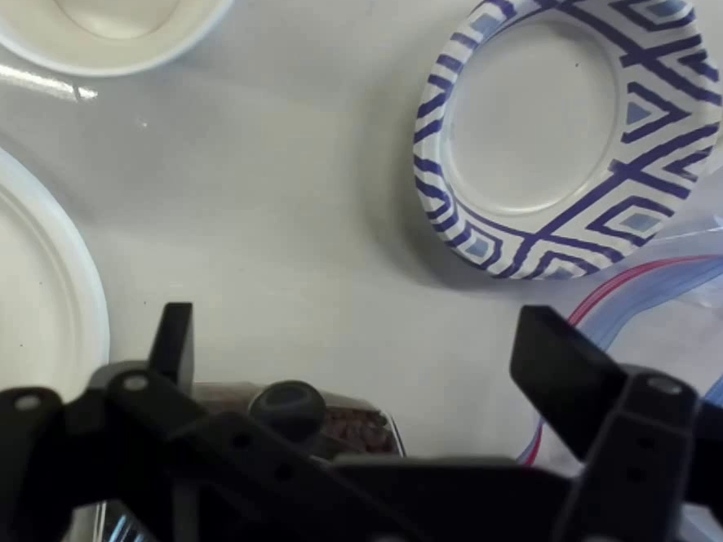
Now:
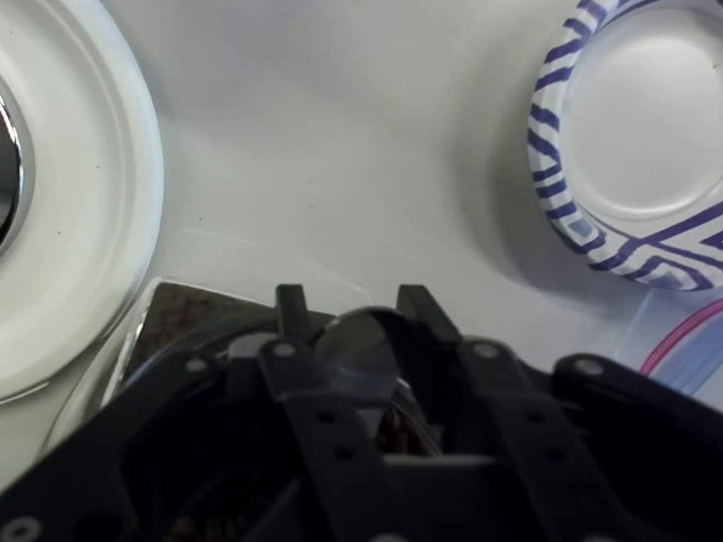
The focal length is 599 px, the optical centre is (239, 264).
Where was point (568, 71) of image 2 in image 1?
[439, 122]
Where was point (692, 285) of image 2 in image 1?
[581, 272]
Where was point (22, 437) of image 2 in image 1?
hidden
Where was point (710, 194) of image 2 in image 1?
[591, 177]
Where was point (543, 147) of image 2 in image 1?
[430, 191]
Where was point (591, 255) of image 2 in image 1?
[490, 270]
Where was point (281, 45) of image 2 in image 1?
[178, 136]
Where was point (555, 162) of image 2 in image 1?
[443, 202]
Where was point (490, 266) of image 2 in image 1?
[410, 281]
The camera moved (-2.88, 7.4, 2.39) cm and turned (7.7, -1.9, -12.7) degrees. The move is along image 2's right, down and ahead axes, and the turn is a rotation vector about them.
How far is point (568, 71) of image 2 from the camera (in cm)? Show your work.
Same point in image 1: (439, 122)
Lens distortion: small
Corrected for the turn = (439, 122) rotated by (-7.7, 1.9, 12.7) degrees = (475, 252)
Shift in y = 252 - 71 = 181 px
Pixels from centre = 252 - 264 = -12 px
Depth = (focal length * move down - pixels from centre * move ahead) / shift = (599 * 7.4 - (-12) * 2.39) / 181 = (4432.6 - (-28.68)) / 181 = 4461.28 / 181 = 24.6 cm
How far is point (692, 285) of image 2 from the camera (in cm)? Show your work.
Same point in image 1: (581, 272)
Lens distortion: small
Corrected for the turn = (581, 272) rotated by (-7.7, 1.9, 12.7) degrees = (595, 434)
Shift in y = 434 - 285 = 149 px
Pixels from centre = 434 - 264 = 170 px
Depth = (focal length * move down - pixels from centre * move ahead) / shift = (599 * 7.4 - 170 * 2.39) / 149 = (4432.6 - 406.3) / 149 = 4026.3 / 149 = 27.0 cm
